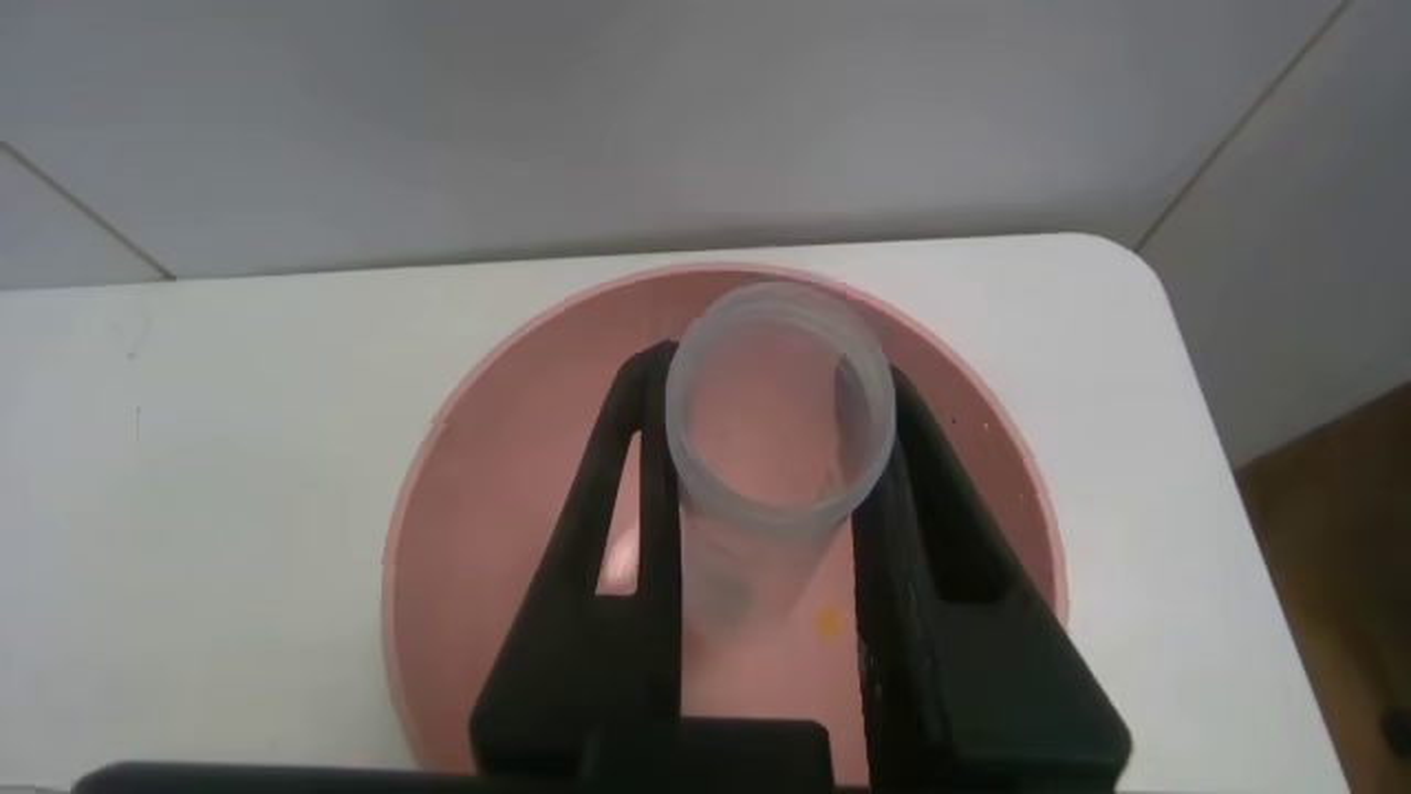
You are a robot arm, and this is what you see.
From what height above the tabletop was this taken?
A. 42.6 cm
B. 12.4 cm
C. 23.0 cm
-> C. 23.0 cm
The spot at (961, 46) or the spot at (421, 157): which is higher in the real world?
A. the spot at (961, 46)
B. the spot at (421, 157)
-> A. the spot at (961, 46)
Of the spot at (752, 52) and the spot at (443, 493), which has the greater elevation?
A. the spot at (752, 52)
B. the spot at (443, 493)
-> A. the spot at (752, 52)
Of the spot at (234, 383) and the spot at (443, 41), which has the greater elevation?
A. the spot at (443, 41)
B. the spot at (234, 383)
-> A. the spot at (443, 41)
